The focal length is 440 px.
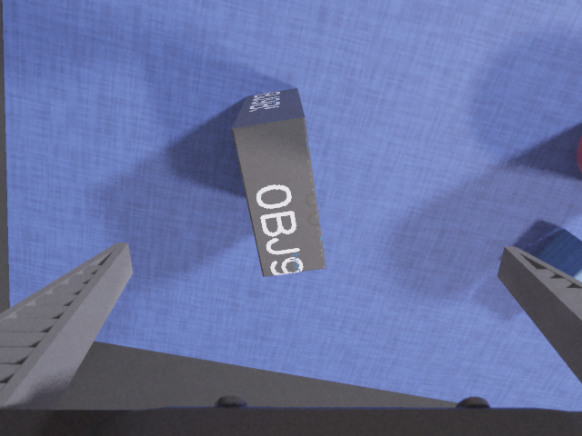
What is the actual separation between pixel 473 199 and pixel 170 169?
0.629 feet

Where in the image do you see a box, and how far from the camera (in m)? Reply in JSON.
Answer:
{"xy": [279, 183], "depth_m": 0.180}

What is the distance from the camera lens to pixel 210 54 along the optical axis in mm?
241

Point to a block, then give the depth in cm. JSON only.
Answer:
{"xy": [564, 254], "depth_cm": 27.7}

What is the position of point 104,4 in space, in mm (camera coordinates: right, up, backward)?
(-99, 113, -230)

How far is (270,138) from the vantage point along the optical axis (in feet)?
0.56

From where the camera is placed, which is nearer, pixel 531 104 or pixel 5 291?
pixel 531 104

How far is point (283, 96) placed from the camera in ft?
0.74

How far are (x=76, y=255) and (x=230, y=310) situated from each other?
109 mm

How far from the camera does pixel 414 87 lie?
0.25 metres

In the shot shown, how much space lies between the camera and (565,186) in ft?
0.91

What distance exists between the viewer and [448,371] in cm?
33.7

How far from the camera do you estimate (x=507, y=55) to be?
244mm

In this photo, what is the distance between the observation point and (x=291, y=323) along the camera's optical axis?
316 millimetres

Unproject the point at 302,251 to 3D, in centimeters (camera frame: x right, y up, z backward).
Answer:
(0.5, -1.5, -19.3)

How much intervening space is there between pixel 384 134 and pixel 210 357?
0.20 meters

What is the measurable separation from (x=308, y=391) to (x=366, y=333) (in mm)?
70

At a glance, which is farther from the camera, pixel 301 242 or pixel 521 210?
pixel 521 210

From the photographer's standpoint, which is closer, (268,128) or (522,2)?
(268,128)
